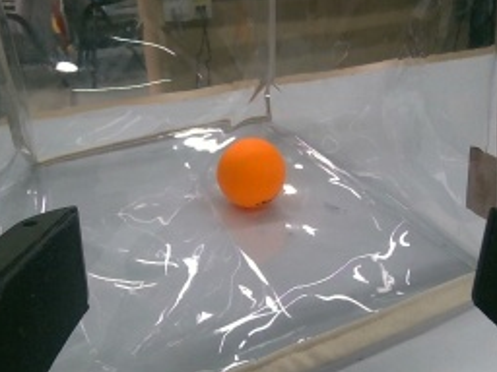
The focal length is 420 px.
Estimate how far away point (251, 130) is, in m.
0.359
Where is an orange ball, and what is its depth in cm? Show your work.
Location: (251, 173)
Endpoints: (251, 136), (251, 210)
Size in the image = 210 - 136 = 74 px
Actual size: about 4.3 cm
Depth = focal length * actual size / size in the image = 420 * 4.3 / 74 = 24.4 cm
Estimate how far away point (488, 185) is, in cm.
18.2
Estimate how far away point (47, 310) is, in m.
0.077
